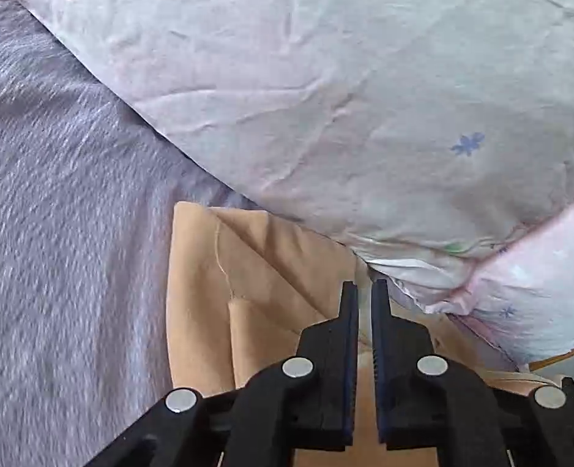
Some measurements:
Question: Where in the image can you see the tan garment?
Answer: x=257, y=289

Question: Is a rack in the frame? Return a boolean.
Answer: false

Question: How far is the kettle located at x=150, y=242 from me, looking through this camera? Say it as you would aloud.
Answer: kettle not found

